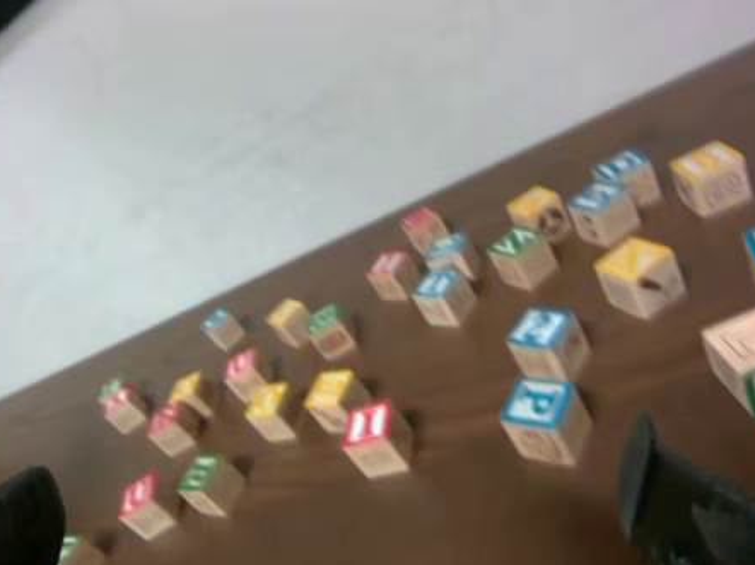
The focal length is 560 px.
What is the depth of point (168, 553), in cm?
38.7
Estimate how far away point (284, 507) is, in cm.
36.0
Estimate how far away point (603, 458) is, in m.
0.267
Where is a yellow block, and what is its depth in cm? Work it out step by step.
Pixel: (637, 255)
Edges: (610, 275), (656, 243)
Size in pixels = √((656 - 610)² + (275 - 243)²) = 56 px
Actual size ≈ 3.1 cm
Distance = focal length · actual size / size in pixels = 560 · 3.1 / 56 = 31.0 cm
